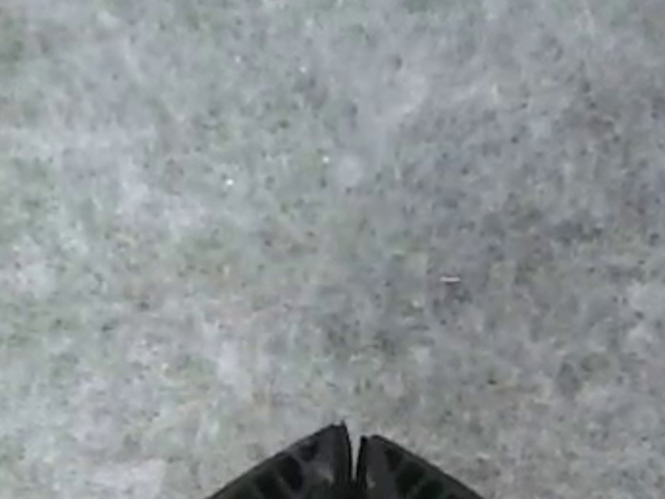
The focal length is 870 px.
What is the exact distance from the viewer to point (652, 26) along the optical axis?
13.4 centimetres

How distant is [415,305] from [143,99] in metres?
0.052

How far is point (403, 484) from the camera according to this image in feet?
0.373

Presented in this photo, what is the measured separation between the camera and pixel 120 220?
13.8 cm

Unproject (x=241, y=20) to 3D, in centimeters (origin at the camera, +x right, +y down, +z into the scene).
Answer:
(-1.3, -3.4, 13.6)

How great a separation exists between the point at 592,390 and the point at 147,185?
0.078 meters

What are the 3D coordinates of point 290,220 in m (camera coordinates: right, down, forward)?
(-0.007, -0.004, 0.137)

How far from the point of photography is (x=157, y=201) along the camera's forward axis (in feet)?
0.453

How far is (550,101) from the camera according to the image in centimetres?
13.5

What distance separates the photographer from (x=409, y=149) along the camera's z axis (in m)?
0.136

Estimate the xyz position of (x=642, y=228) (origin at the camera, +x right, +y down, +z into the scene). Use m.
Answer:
(0.049, -0.004, 0.135)

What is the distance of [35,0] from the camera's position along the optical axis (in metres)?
0.137

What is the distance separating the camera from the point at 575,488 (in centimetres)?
13.9

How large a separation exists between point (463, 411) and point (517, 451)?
11mm

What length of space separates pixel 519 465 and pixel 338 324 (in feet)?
0.124

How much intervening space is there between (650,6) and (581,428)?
0.221ft

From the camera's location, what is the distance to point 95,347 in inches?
5.48
